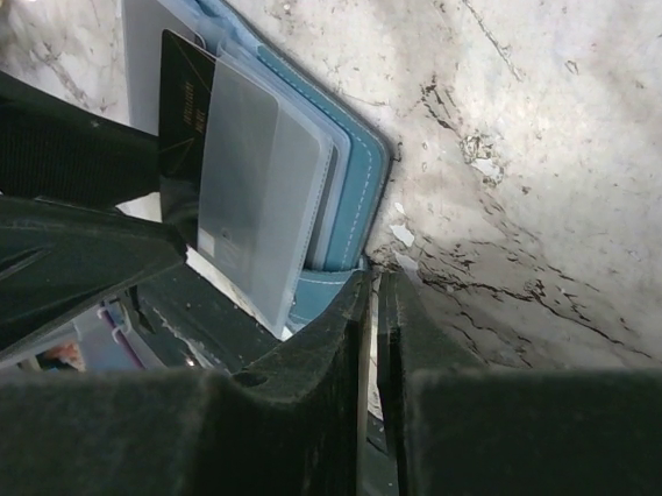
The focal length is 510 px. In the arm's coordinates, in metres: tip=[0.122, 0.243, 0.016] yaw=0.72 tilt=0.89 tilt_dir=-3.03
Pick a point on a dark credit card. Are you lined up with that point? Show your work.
Dark credit card: pixel (186, 59)
Spot straight below the gripper: (393, 274)
Error right in the image ≈ -0.088 m
Error up in the image ≈ 0.057 m
Image right, in the arm's axes = (cos(yaw), sin(yaw)) = (cos(0.72), sin(0.72)) = (0.752, 0.659)
Image up, in the arm's axes = (-sin(yaw), cos(yaw)) = (-0.659, 0.752)
Move = error right × image right + error up × image up = -0.088 × (0.752, 0.659) + 0.057 × (-0.659, 0.752) = (-0.104, -0.015) m
Goal = tip + move = (0.122, 0.243) + (-0.104, -0.015) = (0.018, 0.228) m
Length of the move = √((-0.104)² + (-0.015)²) = 0.105 m
Lined up (within 0.02 m)? 0.105 ≥ 0.02, so no
